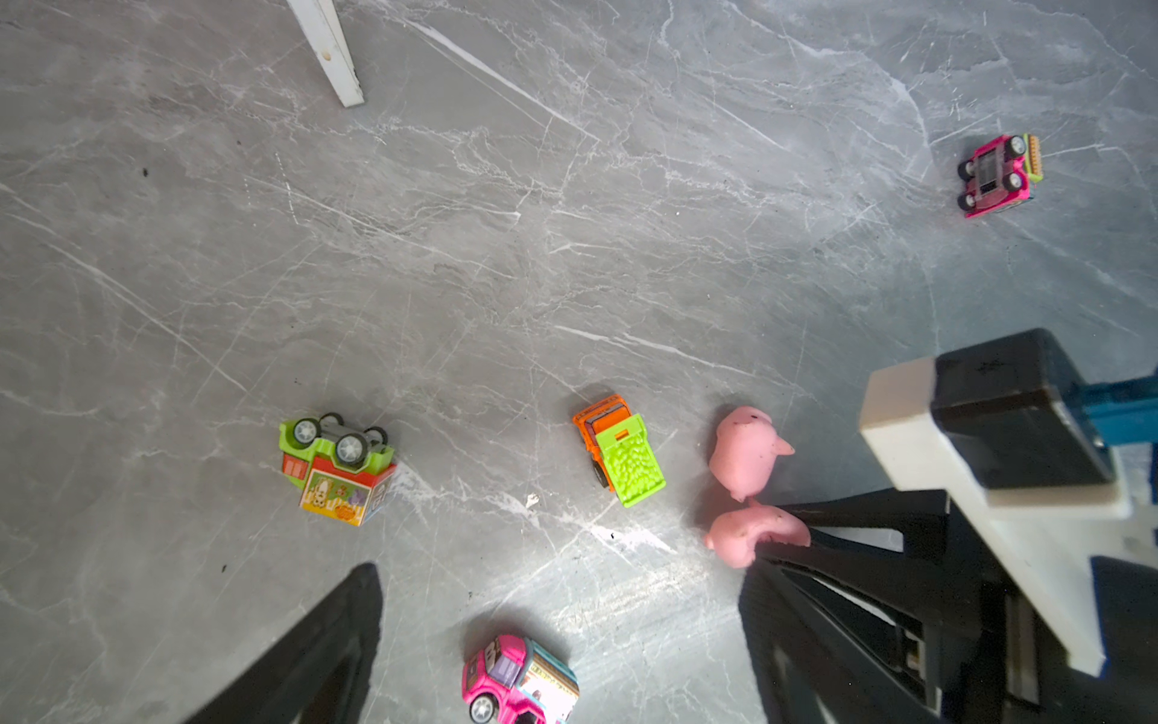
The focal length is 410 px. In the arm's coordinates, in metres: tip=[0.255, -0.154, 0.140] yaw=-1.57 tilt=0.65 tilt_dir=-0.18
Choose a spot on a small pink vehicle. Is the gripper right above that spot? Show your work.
Small pink vehicle: pixel (520, 687)
Spot straight below the gripper: (528, 497)
Error right in the picture ≈ -0.004 m
Error up in the picture ≈ -0.074 m
Picture right, in the arm's axes = (cos(yaw), sin(yaw)) = (cos(-1.57), sin(-1.57)) = (0.001, -1.000)
Picture up, in the arm's axes = (-sin(yaw), cos(yaw)) = (1.000, 0.001)
Move = error right × picture right + error up × picture up = -0.004 × (0.001, -1.000) + (-0.074) × (1.000, 0.001) = (-0.074, 0.004) m
Goal = tip + move = (0.255, -0.154) + (-0.074, 0.004) = (0.181, -0.150) m
Length of the move = √((-0.074)² + 0.004²) = 0.074 m
Lined up (within 0.02 m)? 0.074 ≥ 0.02, so no
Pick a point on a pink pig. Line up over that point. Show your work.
Pink pig: pixel (749, 443)
Spot straight below the gripper: (528, 497)
Error right in the picture ≈ 0.116 m
Error up in the picture ≈ 0.027 m
Picture right, in the arm's axes = (cos(yaw), sin(yaw)) = (cos(-1.57), sin(-1.57)) = (0.001, -1.000)
Picture up, in the arm's axes = (-sin(yaw), cos(yaw)) = (1.000, 0.001)
Move = error right × picture right + error up × picture up = 0.116 × (0.001, -1.000) + 0.027 × (1.000, 0.001) = (0.027, -0.116) m
Goal = tip + move = (0.255, -0.154) + (0.027, -0.116) = (0.282, -0.270) m
Length of the move = √(0.027² + (-0.116)²) = 0.119 m
Already lined up (within 0.02 m)? 0.119 ≥ 0.02, so no
